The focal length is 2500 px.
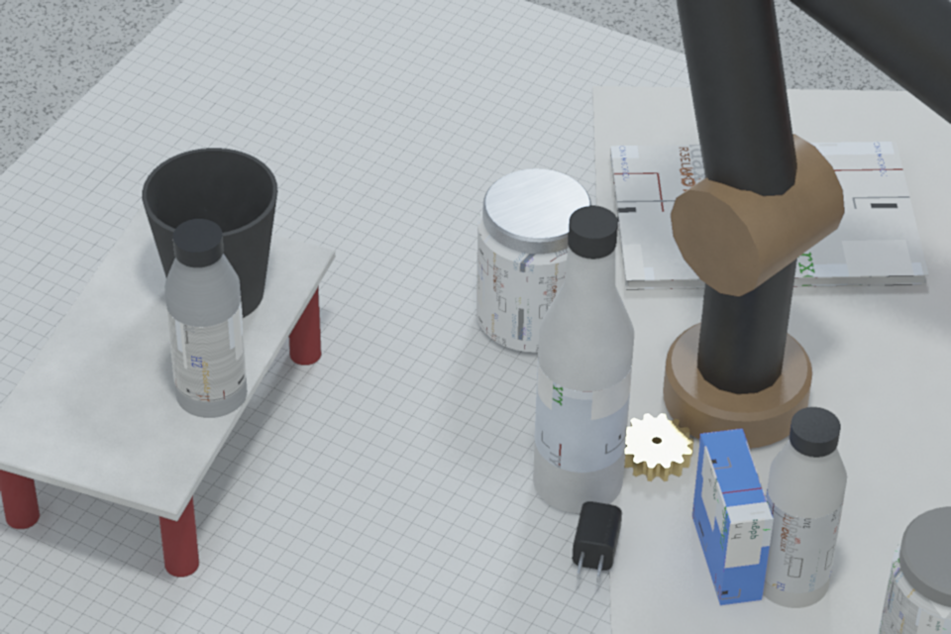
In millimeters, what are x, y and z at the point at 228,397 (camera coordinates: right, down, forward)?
(-157, 51, 1588)

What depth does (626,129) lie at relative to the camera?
192.9 cm

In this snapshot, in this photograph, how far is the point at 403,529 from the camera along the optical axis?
1.639 m

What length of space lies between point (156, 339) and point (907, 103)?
655mm

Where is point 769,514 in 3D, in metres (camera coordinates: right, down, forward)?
(0.181, 0.122, 1.542)

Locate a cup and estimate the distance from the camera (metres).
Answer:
[219, 199], 1.667 metres

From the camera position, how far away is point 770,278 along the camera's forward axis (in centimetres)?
160.5

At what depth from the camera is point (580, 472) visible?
5.312 ft

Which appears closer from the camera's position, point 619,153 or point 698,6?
point 698,6

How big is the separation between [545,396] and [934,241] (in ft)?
1.316

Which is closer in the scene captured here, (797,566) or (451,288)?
(797,566)

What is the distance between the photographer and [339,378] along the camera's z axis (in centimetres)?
173.7

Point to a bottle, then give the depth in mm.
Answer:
(205, 323), 1536 mm

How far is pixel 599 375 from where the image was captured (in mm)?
1559

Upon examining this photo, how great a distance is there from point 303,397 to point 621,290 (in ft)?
0.812

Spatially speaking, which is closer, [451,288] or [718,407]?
[718,407]

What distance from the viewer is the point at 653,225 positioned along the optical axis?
1836 millimetres

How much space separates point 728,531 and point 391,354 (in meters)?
0.319

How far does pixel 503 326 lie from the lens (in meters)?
1.740
